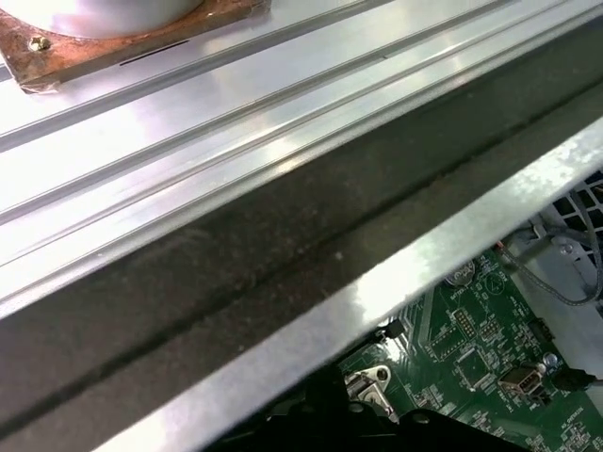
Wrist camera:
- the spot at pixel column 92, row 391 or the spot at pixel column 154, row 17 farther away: The spot at pixel column 154, row 17.
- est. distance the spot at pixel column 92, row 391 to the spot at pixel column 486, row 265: 8.6 inches.
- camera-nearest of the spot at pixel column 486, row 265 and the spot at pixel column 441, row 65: The spot at pixel column 486, row 265.
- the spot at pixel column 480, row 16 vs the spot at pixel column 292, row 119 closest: The spot at pixel column 292, row 119.
